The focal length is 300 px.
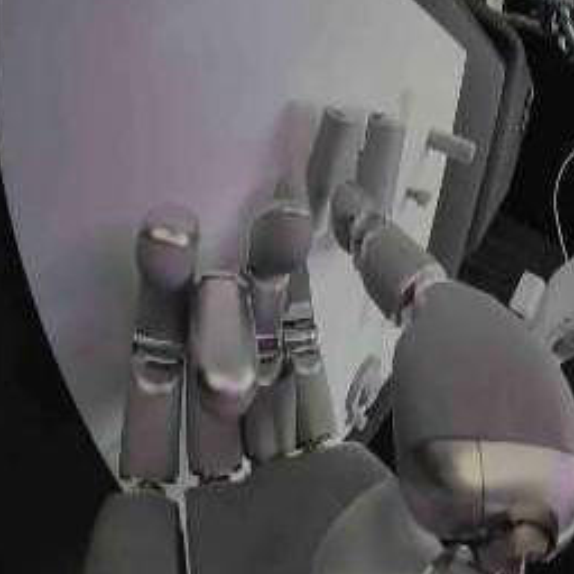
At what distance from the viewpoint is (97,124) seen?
76mm

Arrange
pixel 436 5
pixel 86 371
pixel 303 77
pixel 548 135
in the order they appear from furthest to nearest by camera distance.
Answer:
pixel 548 135 > pixel 436 5 > pixel 303 77 > pixel 86 371

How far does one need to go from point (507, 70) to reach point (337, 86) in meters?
0.95

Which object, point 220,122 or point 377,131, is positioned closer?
point 220,122

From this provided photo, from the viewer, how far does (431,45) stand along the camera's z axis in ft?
0.62

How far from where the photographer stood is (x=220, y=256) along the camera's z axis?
12.6 centimetres

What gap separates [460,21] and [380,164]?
22.6cm

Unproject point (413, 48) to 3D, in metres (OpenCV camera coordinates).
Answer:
(0.085, -0.136, 0.172)

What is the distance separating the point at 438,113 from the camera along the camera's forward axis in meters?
0.24

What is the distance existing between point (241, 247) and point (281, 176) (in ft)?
0.10

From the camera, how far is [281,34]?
0.10 meters

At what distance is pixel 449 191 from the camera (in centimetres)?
37.6

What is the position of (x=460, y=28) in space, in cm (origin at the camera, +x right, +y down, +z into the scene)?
(17.3, -21.8, 23.0)

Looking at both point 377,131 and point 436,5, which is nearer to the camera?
point 377,131

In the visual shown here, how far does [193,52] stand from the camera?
0.285 feet

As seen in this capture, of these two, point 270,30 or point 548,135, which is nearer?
point 270,30

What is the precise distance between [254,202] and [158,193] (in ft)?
0.14

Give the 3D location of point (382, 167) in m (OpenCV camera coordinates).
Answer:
(0.048, -0.050, 0.144)

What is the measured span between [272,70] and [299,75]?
0.050ft

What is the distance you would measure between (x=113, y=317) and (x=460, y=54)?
1.131 ft

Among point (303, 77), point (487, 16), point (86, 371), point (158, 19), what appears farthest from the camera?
point (487, 16)

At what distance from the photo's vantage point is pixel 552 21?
645mm

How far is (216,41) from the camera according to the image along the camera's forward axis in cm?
9.0
